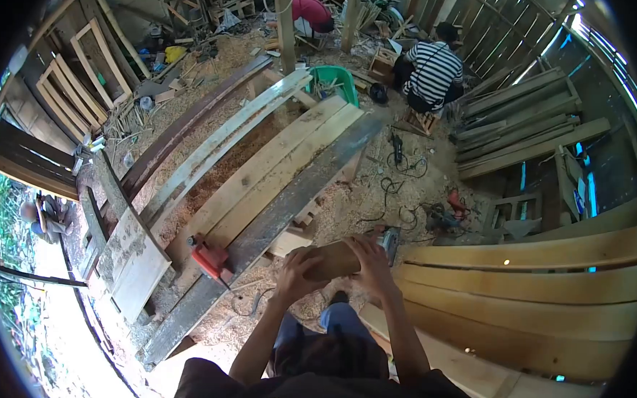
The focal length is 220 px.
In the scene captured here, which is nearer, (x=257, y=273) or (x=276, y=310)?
(x=276, y=310)

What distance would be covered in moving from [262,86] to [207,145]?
74.8 cm

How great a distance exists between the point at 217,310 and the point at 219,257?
0.754 meters

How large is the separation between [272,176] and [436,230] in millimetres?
1245

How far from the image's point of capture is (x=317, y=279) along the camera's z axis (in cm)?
50.4

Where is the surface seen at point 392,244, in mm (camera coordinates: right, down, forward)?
(508, 309, 1444)

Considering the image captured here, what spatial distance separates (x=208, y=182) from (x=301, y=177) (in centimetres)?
81.9

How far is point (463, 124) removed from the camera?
1836 millimetres

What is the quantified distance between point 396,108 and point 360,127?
103.6 centimetres

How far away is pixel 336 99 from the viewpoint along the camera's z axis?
1260 millimetres

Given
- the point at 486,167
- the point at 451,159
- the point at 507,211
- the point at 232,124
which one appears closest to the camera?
the point at 232,124

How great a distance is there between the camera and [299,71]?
132.5 centimetres

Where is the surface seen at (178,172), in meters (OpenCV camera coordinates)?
(-0.770, -0.148, 1.042)

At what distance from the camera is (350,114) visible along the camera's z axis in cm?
119.7

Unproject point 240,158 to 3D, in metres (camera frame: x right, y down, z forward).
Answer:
(-0.552, -0.286, 1.493)

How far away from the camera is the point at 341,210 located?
1581mm

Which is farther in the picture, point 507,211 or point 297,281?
point 507,211

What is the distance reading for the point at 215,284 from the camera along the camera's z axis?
894 millimetres

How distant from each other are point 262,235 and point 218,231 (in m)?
0.225

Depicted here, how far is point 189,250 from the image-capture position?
933 mm

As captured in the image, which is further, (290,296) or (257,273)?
(257,273)

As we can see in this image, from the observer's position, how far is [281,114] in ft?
5.966

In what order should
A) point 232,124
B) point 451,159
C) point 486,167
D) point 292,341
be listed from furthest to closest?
point 451,159 > point 486,167 > point 232,124 > point 292,341
